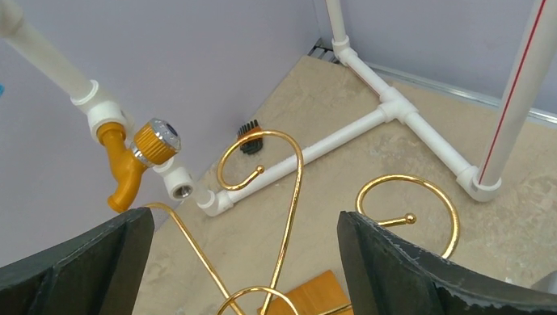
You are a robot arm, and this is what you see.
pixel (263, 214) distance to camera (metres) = 0.586
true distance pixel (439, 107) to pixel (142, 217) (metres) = 0.583
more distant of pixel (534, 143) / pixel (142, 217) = pixel (534, 143)
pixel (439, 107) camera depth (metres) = 0.603
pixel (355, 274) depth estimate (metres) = 0.121
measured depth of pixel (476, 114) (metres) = 0.576
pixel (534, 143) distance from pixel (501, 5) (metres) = 0.206
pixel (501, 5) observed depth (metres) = 0.500
